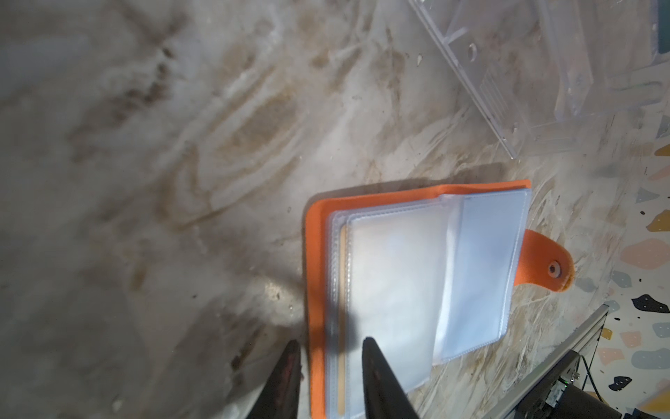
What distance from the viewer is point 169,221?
0.066 meters

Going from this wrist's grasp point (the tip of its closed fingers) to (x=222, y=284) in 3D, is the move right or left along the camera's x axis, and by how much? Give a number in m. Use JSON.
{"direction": "left", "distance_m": 0.035}

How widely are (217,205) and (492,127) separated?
153 millimetres

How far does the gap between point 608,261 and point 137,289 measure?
628 mm

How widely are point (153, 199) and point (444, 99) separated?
0.407 ft

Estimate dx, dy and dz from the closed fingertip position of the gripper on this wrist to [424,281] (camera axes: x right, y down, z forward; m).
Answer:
(0.046, -0.023, 0.018)

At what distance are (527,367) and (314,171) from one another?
0.364 metres

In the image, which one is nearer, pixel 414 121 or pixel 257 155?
pixel 257 155

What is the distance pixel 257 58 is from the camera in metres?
0.069

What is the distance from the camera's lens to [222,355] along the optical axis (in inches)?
3.23

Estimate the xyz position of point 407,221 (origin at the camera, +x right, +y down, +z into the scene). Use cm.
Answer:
(3.3, 0.1, 9.9)

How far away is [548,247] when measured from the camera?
0.149 meters

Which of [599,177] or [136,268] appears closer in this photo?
[136,268]

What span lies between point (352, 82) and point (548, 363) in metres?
0.444

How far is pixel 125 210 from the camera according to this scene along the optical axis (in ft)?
0.200

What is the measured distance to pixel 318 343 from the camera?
0.098m

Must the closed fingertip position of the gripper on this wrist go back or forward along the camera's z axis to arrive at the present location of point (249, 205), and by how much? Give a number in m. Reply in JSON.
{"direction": "back", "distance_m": 0.018}

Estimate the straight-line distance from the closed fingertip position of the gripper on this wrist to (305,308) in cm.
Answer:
2.0

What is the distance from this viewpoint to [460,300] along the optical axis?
0.431ft

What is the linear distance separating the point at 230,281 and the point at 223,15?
0.072 meters

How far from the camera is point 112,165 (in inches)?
2.28

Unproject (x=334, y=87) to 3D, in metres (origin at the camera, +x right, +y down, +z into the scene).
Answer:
(0.001, -0.044, 0.083)

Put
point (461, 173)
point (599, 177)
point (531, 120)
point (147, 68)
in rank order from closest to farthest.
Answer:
point (147, 68) → point (461, 173) → point (531, 120) → point (599, 177)

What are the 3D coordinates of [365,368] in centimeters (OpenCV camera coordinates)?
(1.2, 4.9, 8.4)

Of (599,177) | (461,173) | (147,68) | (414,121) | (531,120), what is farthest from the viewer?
(599,177)

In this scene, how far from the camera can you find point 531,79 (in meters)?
0.149

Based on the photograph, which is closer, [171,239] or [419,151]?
[171,239]
